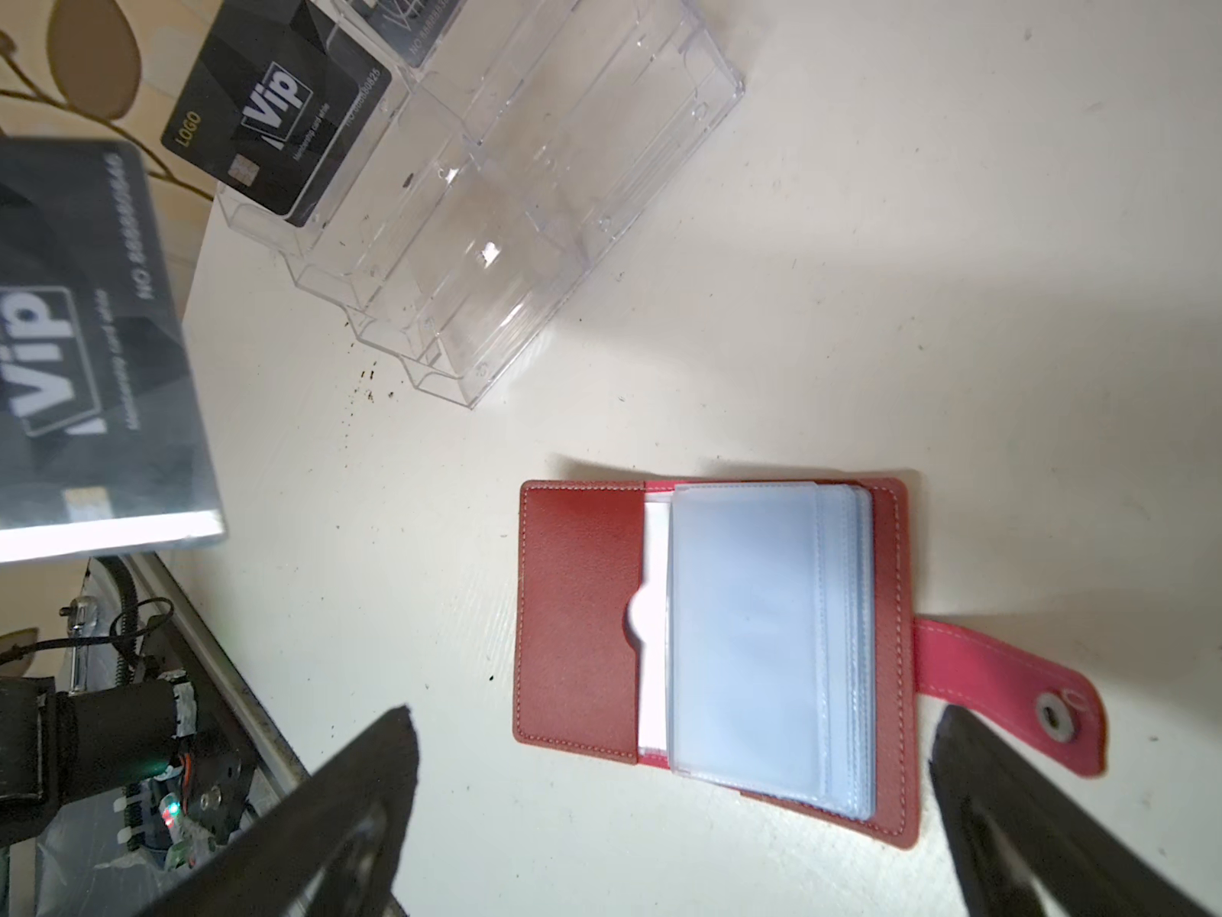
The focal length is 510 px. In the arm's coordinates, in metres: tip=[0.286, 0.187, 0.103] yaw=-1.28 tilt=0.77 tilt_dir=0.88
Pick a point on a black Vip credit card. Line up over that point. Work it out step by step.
Black Vip credit card: at (286, 87)
Going straight down, the gripper lands at: (791, 655)
Gap right in the image ≈ -0.195 m
Gap up in the image ≈ 0.213 m
Image right, in the arm's axes = (cos(yaw), sin(yaw)) = (cos(-1.28), sin(-1.28)) = (0.287, -0.958)
Image up, in the arm's axes = (-sin(yaw), cos(yaw)) = (0.958, 0.287)
Move = gap right * image right + gap up * image up = -0.195 * (0.287, -0.958) + 0.213 * (0.958, 0.287) = (0.148, 0.248) m
Goal = tip + move = (0.286, 0.187) + (0.148, 0.248) = (0.434, 0.435) m
Length of the move = sqrt(0.148^2 + 0.248^2) = 0.289 m
Lined up to begin with (within 0.02 m)? 0.289 >= 0.02, so no
